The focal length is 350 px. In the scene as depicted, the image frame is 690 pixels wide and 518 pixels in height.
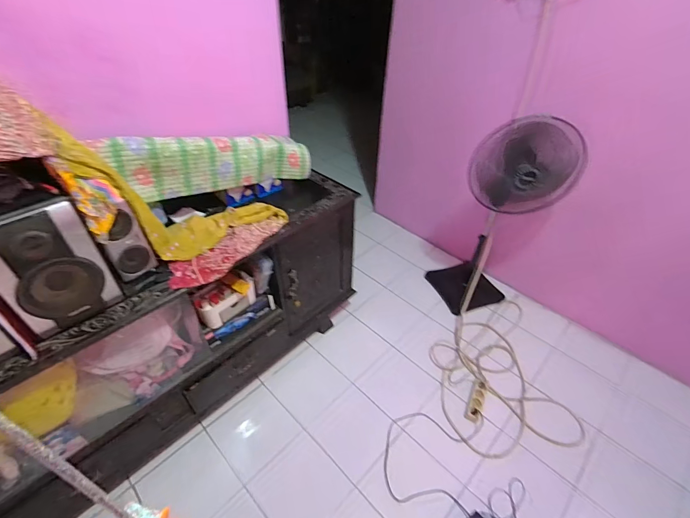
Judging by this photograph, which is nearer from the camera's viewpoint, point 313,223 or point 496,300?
point 313,223

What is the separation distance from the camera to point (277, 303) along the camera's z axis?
1445mm

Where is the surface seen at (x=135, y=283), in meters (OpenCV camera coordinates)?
(-0.627, 0.072, 1.038)

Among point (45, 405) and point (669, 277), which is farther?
point (669, 277)

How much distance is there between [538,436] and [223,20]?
1970 mm

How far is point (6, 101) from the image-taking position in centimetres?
70.2

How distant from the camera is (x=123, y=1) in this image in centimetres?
101.3

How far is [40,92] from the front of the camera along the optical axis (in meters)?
0.969

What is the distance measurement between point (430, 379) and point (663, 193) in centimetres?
108.6

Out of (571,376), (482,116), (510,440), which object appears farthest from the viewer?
(482,116)

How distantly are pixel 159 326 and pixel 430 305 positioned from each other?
4.451ft

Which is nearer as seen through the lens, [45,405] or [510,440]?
[45,405]

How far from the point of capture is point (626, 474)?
1351mm

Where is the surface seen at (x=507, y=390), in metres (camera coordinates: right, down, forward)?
(0.737, 0.600, 1.603)

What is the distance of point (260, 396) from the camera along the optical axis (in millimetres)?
1818

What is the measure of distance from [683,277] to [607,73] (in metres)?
0.747

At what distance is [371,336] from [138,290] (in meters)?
1.110

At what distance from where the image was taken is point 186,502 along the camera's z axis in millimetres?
1312

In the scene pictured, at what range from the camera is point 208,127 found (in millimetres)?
1302

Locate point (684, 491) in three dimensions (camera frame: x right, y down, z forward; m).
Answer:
(1.231, 0.843, 1.286)

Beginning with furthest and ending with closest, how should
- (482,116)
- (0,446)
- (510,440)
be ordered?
(482,116) → (510,440) → (0,446)

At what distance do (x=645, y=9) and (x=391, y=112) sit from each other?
139.3cm

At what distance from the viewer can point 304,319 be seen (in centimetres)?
160.3
